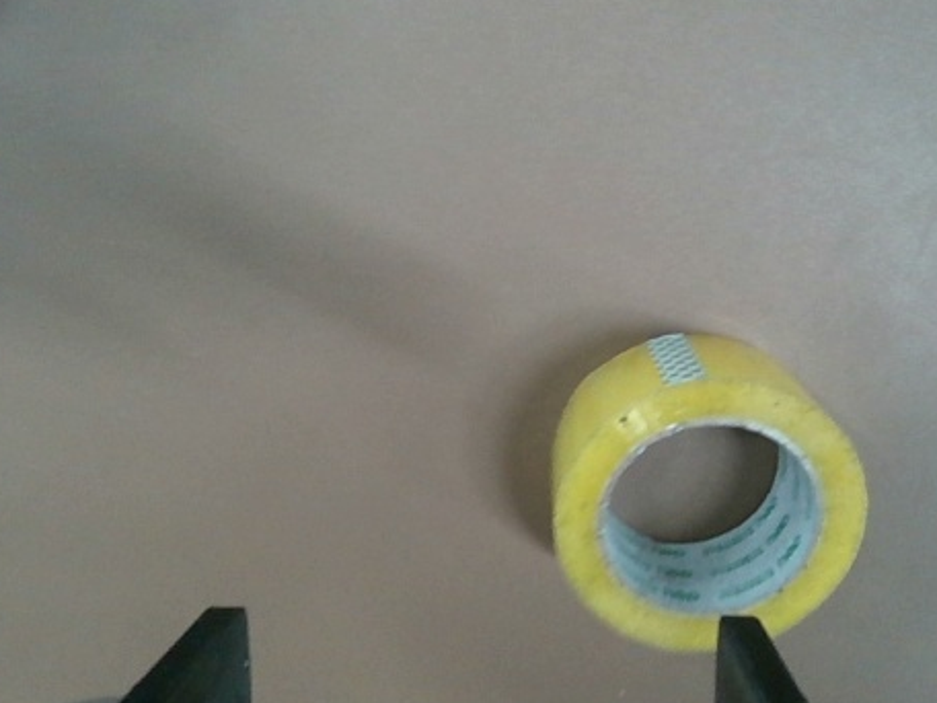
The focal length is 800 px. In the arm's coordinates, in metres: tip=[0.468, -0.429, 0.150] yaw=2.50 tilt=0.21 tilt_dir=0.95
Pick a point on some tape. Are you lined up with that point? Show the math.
Tape: pixel (777, 564)
Spot straight below the gripper: (505, 395)
Offset right in the picture ≈ 0.101 m
Offset up in the picture ≈ -0.055 m
Picture right, in the arm's axes = (cos(yaw), sin(yaw)) = (cos(2.50), sin(2.50)) = (-0.801, 0.598)
Picture up, in the arm's axes = (-sin(yaw), cos(yaw)) = (-0.598, -0.801)
Move = offset right * picture right + offset up * picture up = 0.101 * (-0.801, 0.598) + (-0.055) * (-0.598, -0.801) = (-0.048, 0.104) m
Target = tip + move = (0.468, -0.429) + (-0.048, 0.104) = (0.420, -0.325) m
Length of the move = sqrt((-0.048)^2 + 0.104^2) = 0.115 m
Lined up (within 0.02 m)? 0.115 >= 0.02, so no
